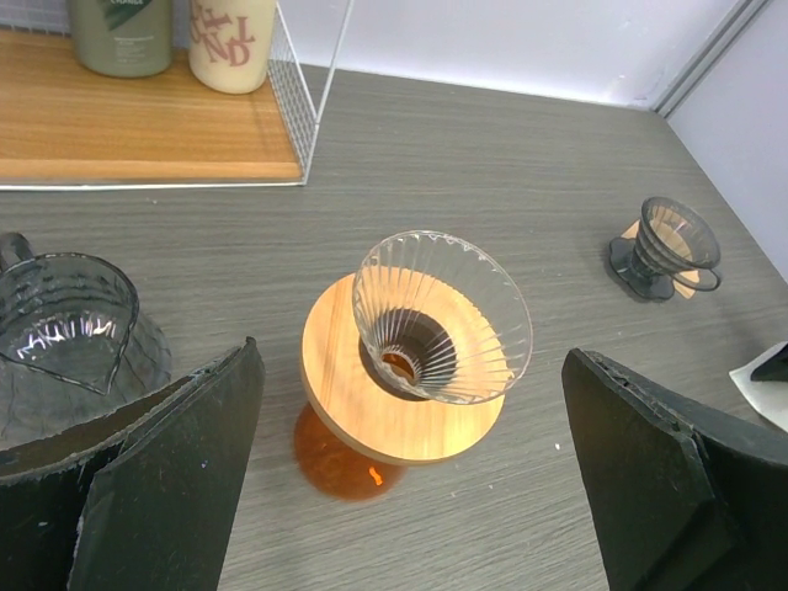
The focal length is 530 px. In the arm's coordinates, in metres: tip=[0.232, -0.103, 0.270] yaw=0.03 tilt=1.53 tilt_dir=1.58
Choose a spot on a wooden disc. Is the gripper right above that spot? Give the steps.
Wooden disc: at (406, 431)
Where the gripper would land: (280, 555)
Gap right in the picture ≈ 0.038 m
Gap up in the picture ≈ 0.035 m
Picture right, in the arm's axes = (cos(yaw), sin(yaw)) = (cos(0.03), sin(0.03)) = (1.000, 0.030)
Picture up, in the arm's axes = (-sin(yaw), cos(yaw)) = (-0.030, 1.000)
Move = gap right × picture right + gap up × picture up = 0.038 × (1.000, 0.030) + 0.035 × (-0.030, 1.000) = (0.037, 0.036) m
Target = tip + move = (0.232, -0.103) + (0.037, 0.036) = (0.269, -0.067) m
Length of the move = √(0.037² + 0.036²) = 0.052 m
Lined up (within 0.02 m)? 0.052 ≥ 0.02, so no
